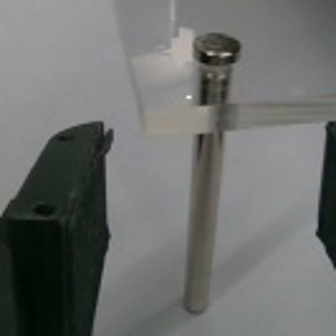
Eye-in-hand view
more distant of the metal leg at (205,211) / point (334,291): point (334,291)
camera range to point (77,120): 16.6 centimeters
distance point (238,294) to the metal leg at (205,211): 4.6 centimeters
